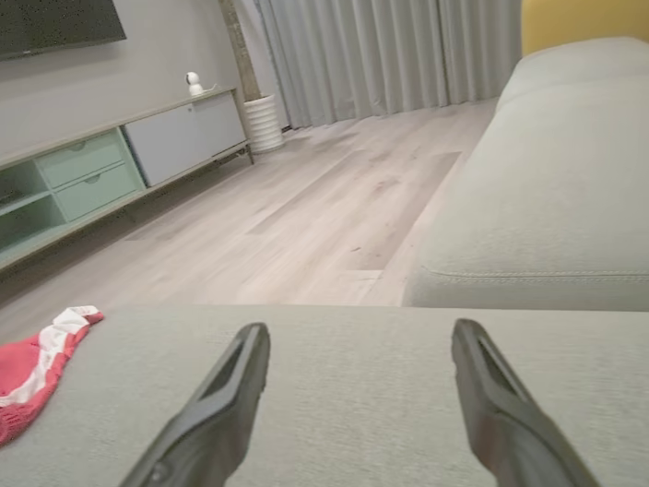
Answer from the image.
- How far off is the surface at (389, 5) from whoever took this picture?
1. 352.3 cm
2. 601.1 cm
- 1
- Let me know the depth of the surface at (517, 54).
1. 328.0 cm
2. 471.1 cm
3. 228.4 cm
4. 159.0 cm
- 1
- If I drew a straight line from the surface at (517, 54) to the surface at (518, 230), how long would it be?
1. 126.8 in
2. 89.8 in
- 1
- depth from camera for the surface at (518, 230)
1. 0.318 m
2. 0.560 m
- 2
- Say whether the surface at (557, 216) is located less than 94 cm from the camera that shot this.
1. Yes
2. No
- 1
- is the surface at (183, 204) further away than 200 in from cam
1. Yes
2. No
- 2
